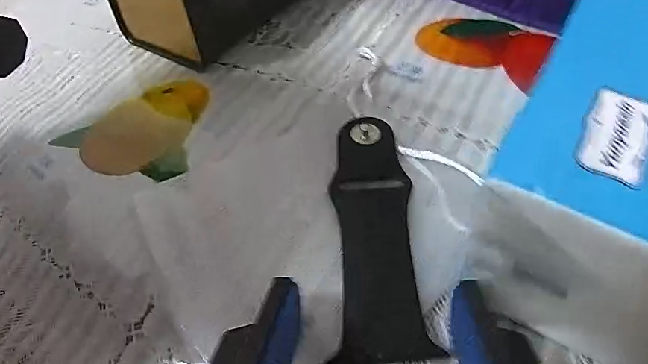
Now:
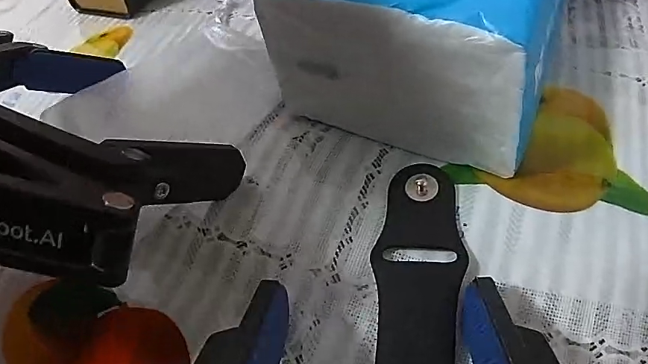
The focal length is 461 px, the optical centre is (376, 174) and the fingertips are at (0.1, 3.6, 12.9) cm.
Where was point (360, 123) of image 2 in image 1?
[564, 333]
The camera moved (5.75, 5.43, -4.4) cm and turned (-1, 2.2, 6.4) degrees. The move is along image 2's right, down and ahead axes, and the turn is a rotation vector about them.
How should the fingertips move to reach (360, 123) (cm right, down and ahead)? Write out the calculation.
Match in image 1: (564, 333)
Lens distortion: too large to triangulate
Depth by eye ≈ 15.9 cm
Right of the camera = (x − centre x) × depth / focal length = (360 − 376) × 15.9 / 461 = -0.6 cm
Down from the camera = (y − centre y) × depth / focal length = (123 − 174) × 15.9 / 461 = -1.8 cm
Offset = (right, down, depth) − fingertips = (-0.6, -1.8, 15.9) − (0.1, 3.6, 12.9) = (-0.7, -5.4, 3.0) cm
Would closing now pinch that exact spot? no
